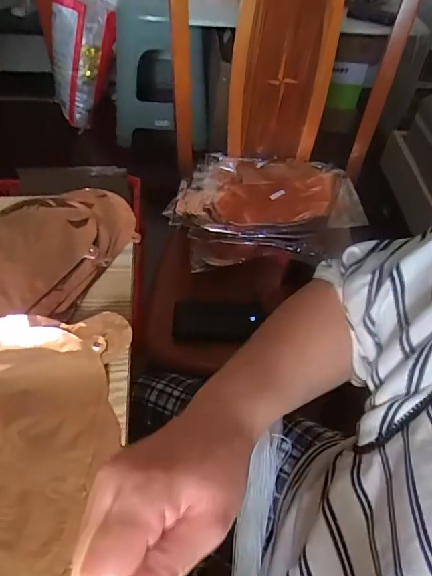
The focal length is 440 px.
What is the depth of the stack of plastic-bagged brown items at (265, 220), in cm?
87.0
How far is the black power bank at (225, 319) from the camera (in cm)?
77.5
